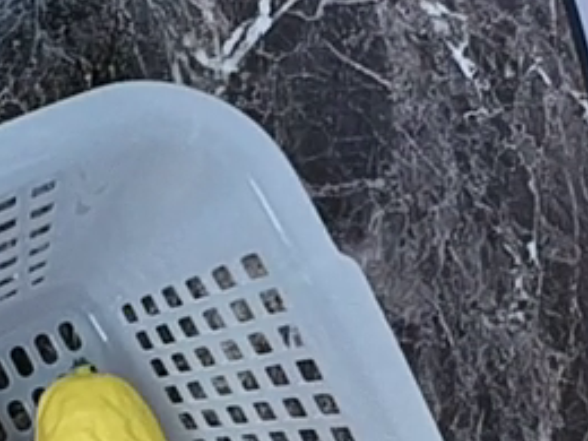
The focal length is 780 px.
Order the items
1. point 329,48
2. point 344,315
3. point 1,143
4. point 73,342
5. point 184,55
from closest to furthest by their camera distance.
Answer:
1. point 1,143
2. point 344,315
3. point 73,342
4. point 184,55
5. point 329,48

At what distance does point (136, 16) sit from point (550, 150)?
0.216m

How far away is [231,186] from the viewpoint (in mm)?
188

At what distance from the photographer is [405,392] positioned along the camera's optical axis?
0.192 metres

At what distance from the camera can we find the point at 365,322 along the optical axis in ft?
0.625

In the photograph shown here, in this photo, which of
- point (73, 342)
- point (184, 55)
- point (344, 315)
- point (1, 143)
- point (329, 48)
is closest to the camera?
point (1, 143)

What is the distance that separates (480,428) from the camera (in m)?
0.333

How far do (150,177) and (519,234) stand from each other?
0.223 m

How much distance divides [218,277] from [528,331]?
19.9 centimetres

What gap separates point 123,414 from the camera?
0.700 ft

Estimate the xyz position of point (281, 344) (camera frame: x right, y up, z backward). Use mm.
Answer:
(-3, -33, -203)

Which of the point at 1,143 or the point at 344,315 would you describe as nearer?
the point at 1,143

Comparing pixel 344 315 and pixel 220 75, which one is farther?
pixel 220 75

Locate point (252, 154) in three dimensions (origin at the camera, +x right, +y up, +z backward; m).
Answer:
(-0.010, 0.016, -0.185)

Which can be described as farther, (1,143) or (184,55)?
(184,55)

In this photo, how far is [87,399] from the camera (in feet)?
0.697

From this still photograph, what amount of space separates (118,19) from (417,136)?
0.140 metres

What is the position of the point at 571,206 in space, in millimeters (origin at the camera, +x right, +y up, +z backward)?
(142, 6, -381)

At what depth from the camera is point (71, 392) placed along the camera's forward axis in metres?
0.216

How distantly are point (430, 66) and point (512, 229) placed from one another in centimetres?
8.5

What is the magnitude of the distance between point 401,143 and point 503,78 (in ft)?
0.255

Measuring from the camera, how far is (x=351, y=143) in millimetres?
326

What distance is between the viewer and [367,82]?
0.336m
